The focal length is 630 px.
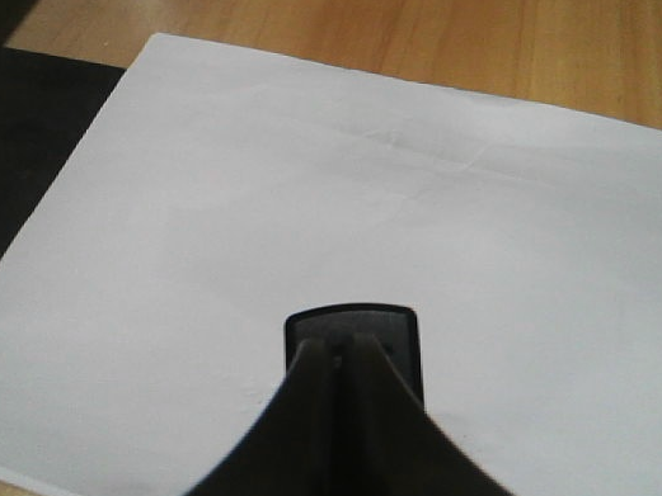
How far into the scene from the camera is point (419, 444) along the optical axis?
0.081m

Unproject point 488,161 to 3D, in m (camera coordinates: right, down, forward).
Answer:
(0.067, -0.037, 0.268)

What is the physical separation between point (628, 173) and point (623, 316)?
0.221 feet

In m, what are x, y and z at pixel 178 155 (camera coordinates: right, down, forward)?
(-0.067, -0.041, 0.280)

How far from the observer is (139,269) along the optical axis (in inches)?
9.85

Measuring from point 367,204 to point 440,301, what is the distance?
52 mm

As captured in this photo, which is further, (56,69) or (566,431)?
(56,69)

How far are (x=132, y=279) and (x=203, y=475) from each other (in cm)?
8.1

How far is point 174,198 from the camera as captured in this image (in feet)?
0.876

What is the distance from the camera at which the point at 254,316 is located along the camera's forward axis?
0.236m

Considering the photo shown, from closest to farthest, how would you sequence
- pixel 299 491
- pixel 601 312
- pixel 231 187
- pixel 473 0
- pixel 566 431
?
pixel 299 491 < pixel 566 431 < pixel 601 312 < pixel 231 187 < pixel 473 0

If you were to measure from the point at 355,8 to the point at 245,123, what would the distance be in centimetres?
9.6

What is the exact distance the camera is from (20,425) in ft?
0.729

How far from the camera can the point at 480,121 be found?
0.280 metres

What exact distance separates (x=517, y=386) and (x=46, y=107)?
0.242 m

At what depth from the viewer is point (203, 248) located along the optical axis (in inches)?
9.97

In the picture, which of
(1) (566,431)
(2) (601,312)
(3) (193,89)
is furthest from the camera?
(3) (193,89)

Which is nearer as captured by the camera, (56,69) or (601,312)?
(601,312)

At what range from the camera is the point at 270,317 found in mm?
236

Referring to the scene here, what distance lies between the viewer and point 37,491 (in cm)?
21.1

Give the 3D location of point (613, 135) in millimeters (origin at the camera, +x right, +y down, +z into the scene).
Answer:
(122, -49, 273)

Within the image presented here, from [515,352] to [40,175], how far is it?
210 mm

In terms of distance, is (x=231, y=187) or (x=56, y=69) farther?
(x=56, y=69)
